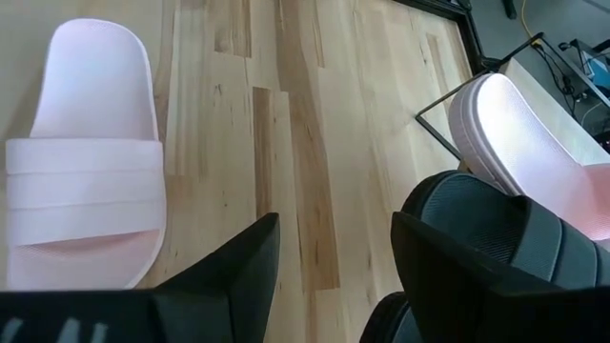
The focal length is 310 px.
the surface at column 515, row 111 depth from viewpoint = 9.5 inches
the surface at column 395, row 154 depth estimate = 16.4 inches
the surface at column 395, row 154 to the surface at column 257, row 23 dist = 9.7 inches
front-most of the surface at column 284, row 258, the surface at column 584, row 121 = the surface at column 284, row 258
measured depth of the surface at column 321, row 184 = 14.0 inches
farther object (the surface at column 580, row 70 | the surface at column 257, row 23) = the surface at column 580, row 70
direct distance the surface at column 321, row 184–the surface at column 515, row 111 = 7.7 inches
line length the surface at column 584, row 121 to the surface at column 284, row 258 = 133.2 inches
